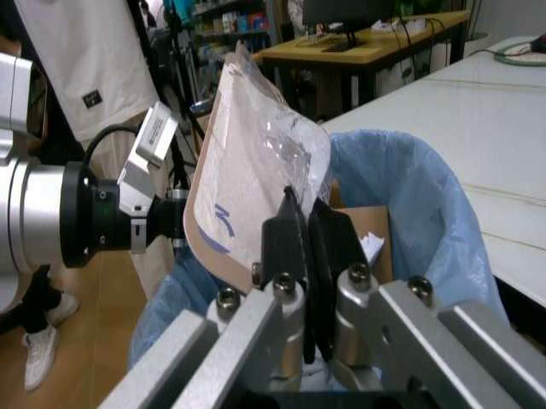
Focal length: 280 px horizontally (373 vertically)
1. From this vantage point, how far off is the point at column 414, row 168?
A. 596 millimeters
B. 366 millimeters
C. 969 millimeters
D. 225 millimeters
D
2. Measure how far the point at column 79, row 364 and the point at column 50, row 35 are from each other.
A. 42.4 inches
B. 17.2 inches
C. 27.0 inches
A
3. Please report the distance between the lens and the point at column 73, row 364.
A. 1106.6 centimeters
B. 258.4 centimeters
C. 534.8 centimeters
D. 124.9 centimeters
D
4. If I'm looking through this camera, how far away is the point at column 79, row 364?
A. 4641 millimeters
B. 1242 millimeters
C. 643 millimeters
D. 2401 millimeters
B
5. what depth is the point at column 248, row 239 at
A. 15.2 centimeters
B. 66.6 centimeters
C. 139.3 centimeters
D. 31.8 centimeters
A
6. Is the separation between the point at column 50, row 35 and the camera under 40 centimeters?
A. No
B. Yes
A
